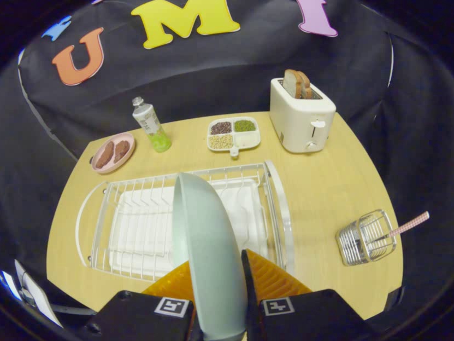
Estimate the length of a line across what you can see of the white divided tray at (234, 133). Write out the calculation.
Actual size ≈ 17.5 cm
Edges: (206, 139), (260, 134)
Size in pixels = √((260 − 206)² + (139 − 134)²) = 54 px
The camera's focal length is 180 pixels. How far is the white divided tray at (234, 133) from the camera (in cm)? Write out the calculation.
Distance = focal length × actual size ÷ size in pixels = 180 × 17.5 ÷ 54 = 58.3 cm
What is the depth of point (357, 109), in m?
0.650
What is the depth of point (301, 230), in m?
0.343
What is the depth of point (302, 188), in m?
0.414
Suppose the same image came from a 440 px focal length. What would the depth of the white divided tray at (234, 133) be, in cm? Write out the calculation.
Distance = focal length × actual size ÷ size in pixels = 440 × 17.5 ÷ 54 = 142.6 cm
